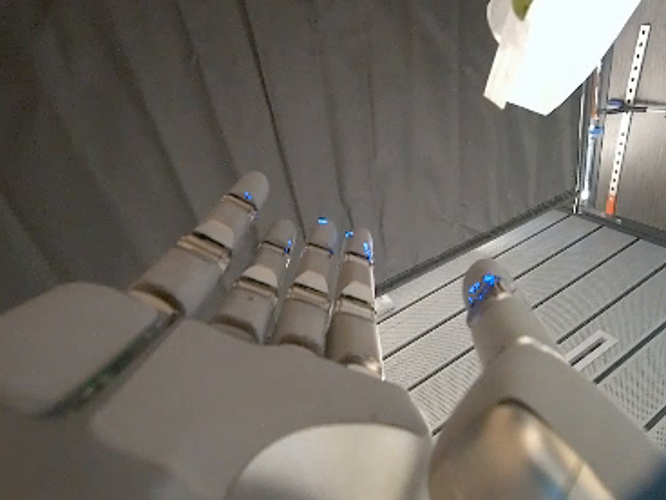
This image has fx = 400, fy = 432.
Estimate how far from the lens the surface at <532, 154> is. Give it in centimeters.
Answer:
94.5 cm
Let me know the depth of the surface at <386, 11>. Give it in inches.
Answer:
27.0 in
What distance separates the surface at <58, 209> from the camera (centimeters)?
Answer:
58.6 cm
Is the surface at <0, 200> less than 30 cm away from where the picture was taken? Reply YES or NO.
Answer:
NO
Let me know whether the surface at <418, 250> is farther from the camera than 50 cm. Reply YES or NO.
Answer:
YES
